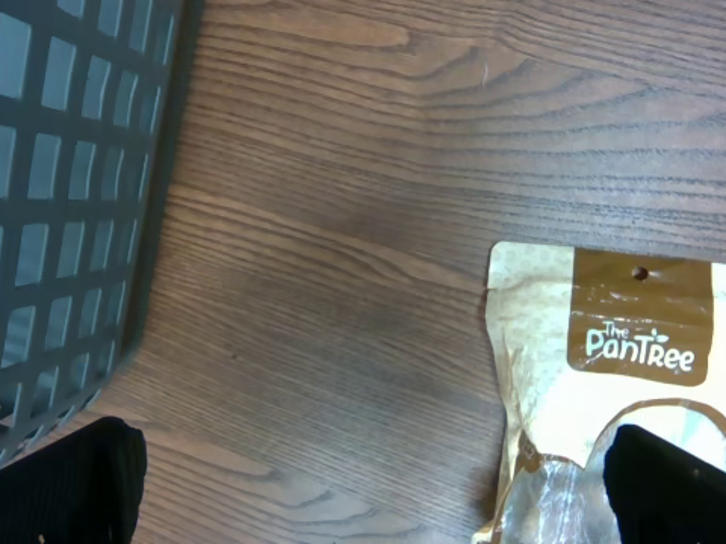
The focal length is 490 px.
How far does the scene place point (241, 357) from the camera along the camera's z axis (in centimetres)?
32.1

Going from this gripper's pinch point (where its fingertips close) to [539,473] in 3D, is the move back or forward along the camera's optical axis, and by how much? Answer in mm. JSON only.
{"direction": "forward", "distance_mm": 154}

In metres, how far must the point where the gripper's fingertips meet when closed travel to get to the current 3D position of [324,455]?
0.238

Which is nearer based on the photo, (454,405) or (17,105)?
(17,105)

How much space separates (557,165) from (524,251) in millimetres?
50

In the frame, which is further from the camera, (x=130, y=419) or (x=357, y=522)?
(x=130, y=419)

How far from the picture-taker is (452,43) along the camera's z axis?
27.2 cm

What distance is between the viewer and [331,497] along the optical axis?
0.318 m

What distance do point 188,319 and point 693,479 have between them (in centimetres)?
30.4

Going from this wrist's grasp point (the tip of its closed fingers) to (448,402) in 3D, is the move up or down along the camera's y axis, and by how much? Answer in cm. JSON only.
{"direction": "down", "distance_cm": 4.5}

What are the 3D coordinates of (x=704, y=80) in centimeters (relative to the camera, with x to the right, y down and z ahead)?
(17.6, -9.9, 24.8)

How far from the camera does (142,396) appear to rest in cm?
34.0

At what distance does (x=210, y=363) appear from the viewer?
326 mm

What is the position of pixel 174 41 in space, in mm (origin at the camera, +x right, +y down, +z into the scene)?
(-100, -123, 262)

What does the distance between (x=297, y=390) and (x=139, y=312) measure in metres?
0.119

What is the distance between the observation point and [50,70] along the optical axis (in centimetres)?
18.5

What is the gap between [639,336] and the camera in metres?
0.245

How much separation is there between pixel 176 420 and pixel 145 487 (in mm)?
59

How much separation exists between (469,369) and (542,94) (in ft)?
0.526

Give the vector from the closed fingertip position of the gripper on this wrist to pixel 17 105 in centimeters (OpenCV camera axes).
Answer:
(-12.4, -9.4, 8.0)

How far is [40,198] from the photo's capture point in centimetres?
19.8

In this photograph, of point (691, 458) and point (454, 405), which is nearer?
point (691, 458)

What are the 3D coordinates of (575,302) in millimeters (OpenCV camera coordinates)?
(111, 16, 254)

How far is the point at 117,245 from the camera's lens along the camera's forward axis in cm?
26.0

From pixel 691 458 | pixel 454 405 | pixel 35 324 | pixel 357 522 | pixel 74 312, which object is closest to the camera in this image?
pixel 691 458

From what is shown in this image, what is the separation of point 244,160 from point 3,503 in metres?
0.262

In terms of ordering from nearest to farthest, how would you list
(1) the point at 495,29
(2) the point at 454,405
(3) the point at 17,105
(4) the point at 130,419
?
1. (3) the point at 17,105
2. (1) the point at 495,29
3. (2) the point at 454,405
4. (4) the point at 130,419
